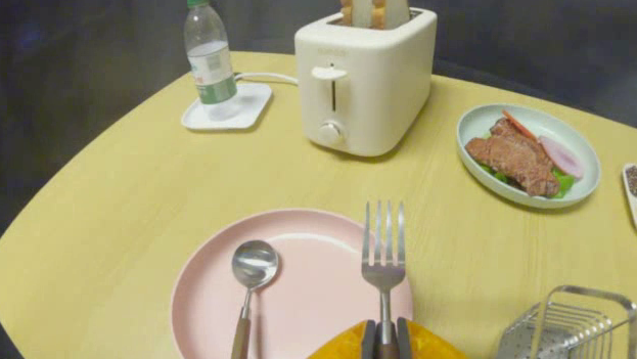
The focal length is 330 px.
1. Checking: how far is the spot at pixel (354, 18) from my camera right now, in m?
0.367 meters
2. is the camera less than 0.2 meters away from the spot at pixel (261, 207)
no
3. The spot at pixel (135, 79): less than 0.4 meters from camera?
no
4. Is the spot at pixel (551, 93) at less than 0.8 meters from the camera?
yes
5. From the camera's viewpoint, is the spot at pixel (126, 198) closer in than the spot at pixel (501, 305)?
no
6. What depth does the camera see the spot at pixel (430, 275) at, in m?
0.286 meters
